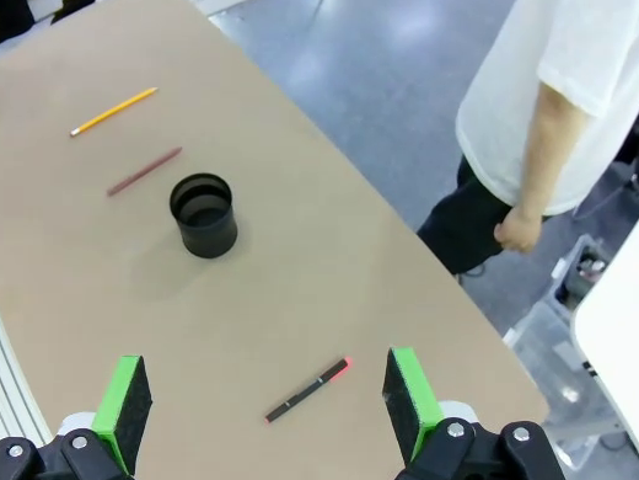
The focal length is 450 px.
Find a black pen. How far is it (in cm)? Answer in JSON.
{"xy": [342, 366], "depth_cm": 56.0}
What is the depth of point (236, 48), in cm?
82.3
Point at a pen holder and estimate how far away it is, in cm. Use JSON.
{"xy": [200, 200], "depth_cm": 61.1}
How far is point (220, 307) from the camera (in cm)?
60.7
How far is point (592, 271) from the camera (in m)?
1.340
